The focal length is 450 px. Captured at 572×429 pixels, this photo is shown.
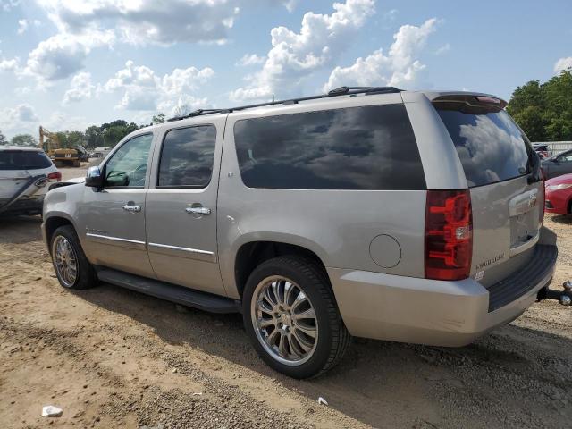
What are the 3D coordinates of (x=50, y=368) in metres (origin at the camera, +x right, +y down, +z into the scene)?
(-1.80, 1.18, 3.45)

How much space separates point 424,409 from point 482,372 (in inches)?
26.5

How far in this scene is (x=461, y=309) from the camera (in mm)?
2469

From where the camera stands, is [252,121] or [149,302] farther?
[149,302]

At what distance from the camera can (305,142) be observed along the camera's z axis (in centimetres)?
310

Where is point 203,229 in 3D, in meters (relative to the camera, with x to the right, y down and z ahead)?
(-0.66, 0.12, 3.61)

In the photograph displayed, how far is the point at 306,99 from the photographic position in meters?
3.33

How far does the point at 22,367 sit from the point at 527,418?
358 cm

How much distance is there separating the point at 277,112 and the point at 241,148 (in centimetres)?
41

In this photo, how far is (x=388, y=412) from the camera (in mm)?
2840

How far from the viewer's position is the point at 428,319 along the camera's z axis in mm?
2568

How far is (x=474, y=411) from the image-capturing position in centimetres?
280

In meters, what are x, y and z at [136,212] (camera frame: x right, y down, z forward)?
(-1.40, -0.02, 4.21)

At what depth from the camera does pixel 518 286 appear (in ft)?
9.55

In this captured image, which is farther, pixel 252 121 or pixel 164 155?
pixel 164 155

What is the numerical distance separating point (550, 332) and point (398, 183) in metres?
2.41

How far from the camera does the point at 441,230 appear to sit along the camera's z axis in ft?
8.06

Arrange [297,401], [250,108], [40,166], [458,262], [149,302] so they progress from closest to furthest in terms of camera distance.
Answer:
[458,262]
[297,401]
[250,108]
[149,302]
[40,166]

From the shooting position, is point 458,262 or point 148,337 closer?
point 458,262

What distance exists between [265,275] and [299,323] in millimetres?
413

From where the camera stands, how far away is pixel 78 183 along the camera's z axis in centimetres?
511

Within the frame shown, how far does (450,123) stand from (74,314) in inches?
156

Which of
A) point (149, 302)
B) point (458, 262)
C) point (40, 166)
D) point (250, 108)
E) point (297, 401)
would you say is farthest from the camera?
point (40, 166)
